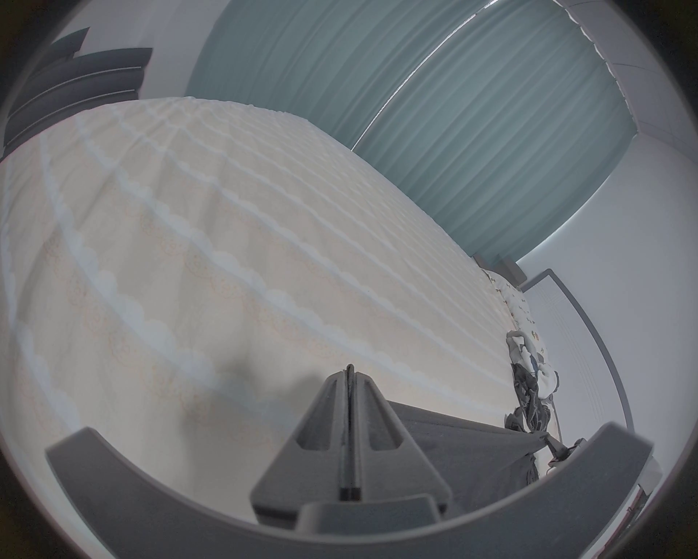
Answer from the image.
**Question:** Identify whichever of the surface at <486, 140> and the surface at <505, 236> lies farther from the camera.
**Answer:** surface at <505, 236>

**Question:** Identify whichever of the surface at <321, 355> and the surface at <456, 386> lies farther from the camera.
**Answer:** surface at <456, 386>

**Question:** Identify whichever of the surface at <223, 246> and the surface at <233, 314> lies farther from the camera.
**Answer:** surface at <223, 246>

